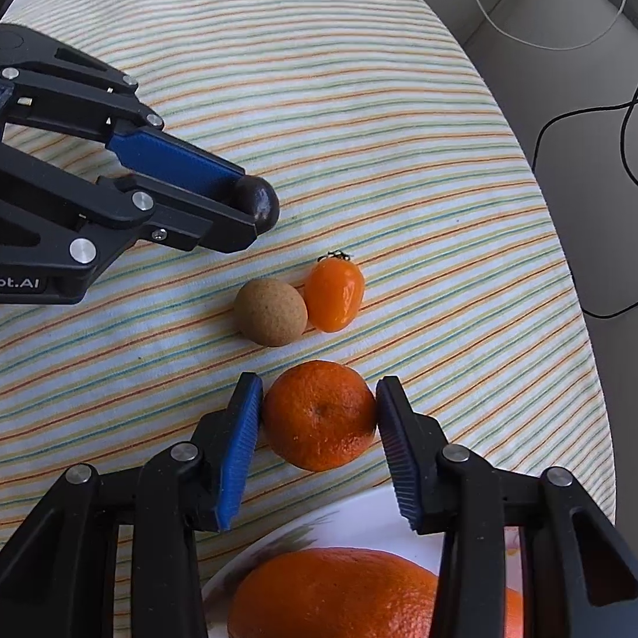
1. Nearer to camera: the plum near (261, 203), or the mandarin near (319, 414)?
the mandarin
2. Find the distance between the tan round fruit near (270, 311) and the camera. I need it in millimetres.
approximately 132 millimetres
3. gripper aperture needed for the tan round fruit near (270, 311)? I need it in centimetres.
approximately 2.9 centimetres
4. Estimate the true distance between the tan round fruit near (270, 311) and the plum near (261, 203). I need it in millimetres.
approximately 42 millimetres
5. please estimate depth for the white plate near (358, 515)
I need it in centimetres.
approximately 12.1 centimetres
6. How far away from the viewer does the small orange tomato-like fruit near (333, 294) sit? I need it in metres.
approximately 0.139 metres
